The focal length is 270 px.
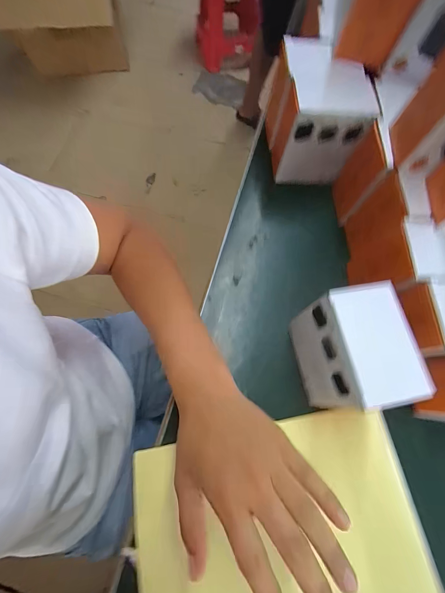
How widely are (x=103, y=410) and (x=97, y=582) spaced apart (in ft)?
1.071

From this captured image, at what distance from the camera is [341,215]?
1.242ft

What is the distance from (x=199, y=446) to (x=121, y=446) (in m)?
0.246

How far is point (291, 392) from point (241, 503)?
0.153m

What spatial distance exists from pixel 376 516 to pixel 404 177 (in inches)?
13.97

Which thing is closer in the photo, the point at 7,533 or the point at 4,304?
the point at 4,304

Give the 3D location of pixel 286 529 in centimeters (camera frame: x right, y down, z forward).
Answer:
(4.3, 15.7, 18.0)

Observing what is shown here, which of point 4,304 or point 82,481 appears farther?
point 82,481

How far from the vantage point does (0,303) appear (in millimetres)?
199

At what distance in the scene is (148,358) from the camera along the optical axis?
1.533 ft

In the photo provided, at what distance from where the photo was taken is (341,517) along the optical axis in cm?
19.1

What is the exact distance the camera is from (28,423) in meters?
0.248

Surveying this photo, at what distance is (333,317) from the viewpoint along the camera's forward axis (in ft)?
0.772

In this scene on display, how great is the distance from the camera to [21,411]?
0.238m

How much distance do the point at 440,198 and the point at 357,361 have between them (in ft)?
0.586

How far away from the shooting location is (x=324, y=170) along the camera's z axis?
384 mm

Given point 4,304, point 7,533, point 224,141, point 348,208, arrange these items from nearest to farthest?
point 4,304, point 7,533, point 348,208, point 224,141

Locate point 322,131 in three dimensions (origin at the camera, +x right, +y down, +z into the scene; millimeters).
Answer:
(124, -203, 330)

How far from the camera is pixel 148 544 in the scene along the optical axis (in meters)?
0.256

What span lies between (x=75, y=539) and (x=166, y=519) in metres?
0.221

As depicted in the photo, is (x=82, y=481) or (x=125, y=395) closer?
(x=82, y=481)

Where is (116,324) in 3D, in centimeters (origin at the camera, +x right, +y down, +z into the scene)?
(-19.1, 5.1, 48.5)

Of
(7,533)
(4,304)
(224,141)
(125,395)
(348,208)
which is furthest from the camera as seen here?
(224,141)
